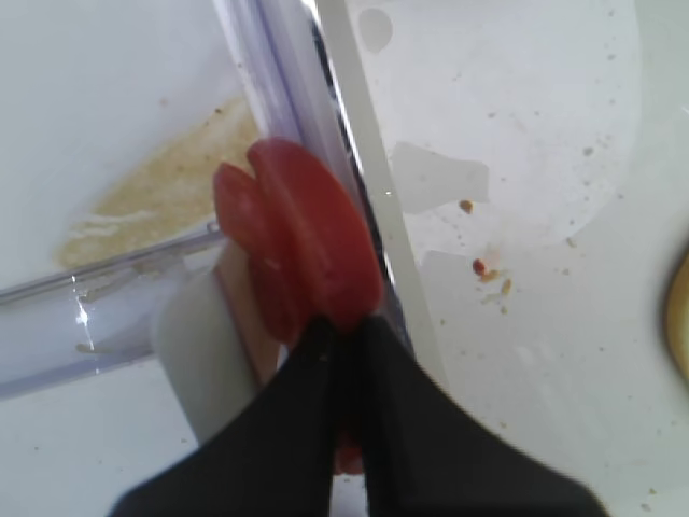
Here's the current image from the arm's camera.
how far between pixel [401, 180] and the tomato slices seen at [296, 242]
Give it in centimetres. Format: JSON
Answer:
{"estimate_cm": 4.9}
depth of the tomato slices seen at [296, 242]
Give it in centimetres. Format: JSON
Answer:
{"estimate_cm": 11.9}
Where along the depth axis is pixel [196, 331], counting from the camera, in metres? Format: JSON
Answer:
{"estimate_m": 0.109}
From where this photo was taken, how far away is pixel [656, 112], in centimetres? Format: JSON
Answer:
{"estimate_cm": 15.0}
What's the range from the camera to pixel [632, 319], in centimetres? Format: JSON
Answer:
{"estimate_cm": 17.2}
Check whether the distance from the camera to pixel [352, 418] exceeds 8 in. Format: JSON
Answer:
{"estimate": false}
